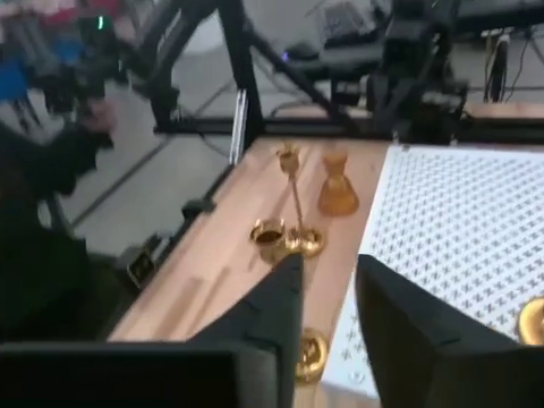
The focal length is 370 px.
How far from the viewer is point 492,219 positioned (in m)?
0.332

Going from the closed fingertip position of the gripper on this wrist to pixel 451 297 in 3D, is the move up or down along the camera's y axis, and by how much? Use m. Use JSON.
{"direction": "down", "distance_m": 0.054}

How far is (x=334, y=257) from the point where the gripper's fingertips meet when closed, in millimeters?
416

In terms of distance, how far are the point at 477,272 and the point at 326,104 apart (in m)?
0.529

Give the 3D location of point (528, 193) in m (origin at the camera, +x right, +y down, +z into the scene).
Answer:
(0.258, -0.011, 0.350)

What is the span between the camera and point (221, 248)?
22.52 inches

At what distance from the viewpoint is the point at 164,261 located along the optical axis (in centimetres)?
57.5

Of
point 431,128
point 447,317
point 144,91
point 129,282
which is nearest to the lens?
point 447,317

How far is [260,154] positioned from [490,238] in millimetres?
533

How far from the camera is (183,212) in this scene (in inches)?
26.23

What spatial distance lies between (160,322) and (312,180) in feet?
1.145

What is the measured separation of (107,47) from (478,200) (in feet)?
2.475

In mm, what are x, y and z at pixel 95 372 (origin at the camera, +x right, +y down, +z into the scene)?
(-16, 15, 35)

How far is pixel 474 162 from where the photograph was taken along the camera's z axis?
404 mm

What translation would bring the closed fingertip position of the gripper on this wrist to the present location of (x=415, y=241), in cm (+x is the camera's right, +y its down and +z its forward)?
(11.4, 1.5, 22.0)

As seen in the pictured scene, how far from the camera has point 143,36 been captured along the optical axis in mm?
807

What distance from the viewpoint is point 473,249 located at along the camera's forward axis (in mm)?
308

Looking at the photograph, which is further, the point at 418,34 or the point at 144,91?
the point at 144,91

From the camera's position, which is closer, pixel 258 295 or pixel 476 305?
pixel 258 295

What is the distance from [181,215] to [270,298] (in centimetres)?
61.5

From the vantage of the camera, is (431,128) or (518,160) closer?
(518,160)

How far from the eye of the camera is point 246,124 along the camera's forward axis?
2.642 ft

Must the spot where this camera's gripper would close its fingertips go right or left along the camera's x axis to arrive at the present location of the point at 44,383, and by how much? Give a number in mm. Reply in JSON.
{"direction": "left", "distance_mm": 39}

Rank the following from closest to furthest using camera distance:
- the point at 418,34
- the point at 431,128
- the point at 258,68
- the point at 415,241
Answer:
the point at 415,241 < the point at 418,34 < the point at 431,128 < the point at 258,68

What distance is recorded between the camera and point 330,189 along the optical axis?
57.7 centimetres

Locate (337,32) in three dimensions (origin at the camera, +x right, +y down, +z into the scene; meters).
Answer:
(0.190, -0.496, 1.049)

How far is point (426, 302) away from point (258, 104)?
2.521ft
